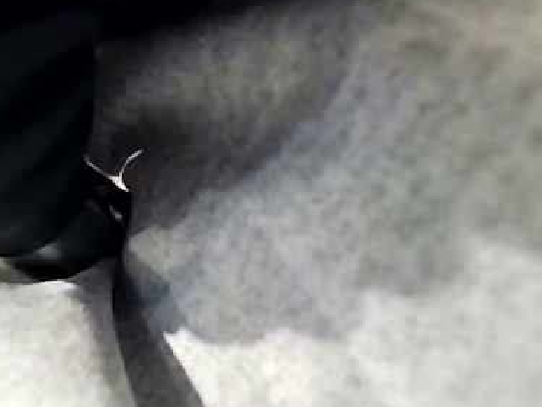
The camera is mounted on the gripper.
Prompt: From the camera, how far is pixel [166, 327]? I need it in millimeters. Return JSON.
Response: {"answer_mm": 80}

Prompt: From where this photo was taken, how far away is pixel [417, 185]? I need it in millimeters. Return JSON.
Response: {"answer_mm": 67}

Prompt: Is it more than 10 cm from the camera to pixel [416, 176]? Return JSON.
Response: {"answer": false}

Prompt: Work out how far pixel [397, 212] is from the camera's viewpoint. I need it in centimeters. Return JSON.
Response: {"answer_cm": 7}

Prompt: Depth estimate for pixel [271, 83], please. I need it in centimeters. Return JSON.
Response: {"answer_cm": 8}

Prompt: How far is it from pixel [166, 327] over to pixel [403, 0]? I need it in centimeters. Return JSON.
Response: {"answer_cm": 6}

